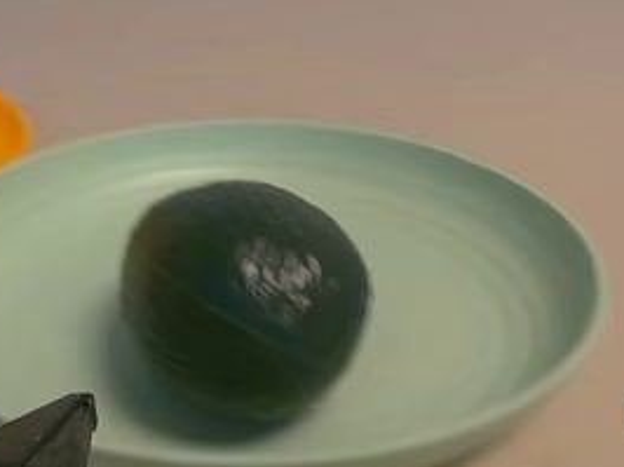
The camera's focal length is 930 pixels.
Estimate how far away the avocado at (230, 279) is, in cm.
20.4
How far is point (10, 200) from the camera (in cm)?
26.5
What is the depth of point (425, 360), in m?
0.235
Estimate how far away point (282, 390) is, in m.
0.196
